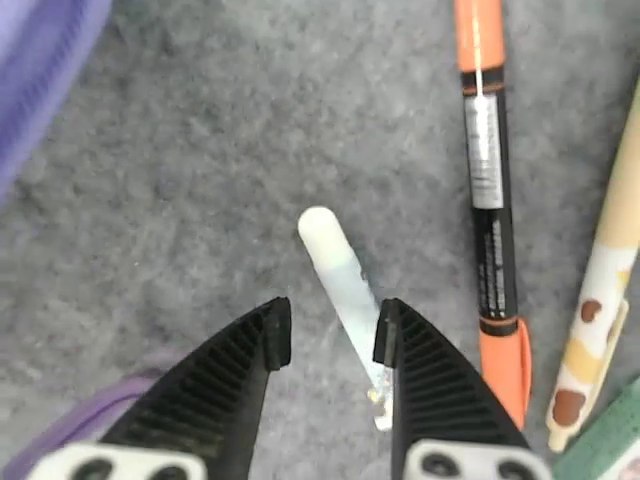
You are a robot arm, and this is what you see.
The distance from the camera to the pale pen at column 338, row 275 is 5 inches.
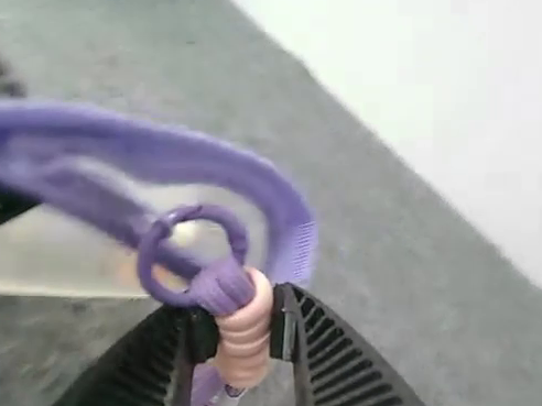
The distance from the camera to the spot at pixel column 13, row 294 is 11 inches.
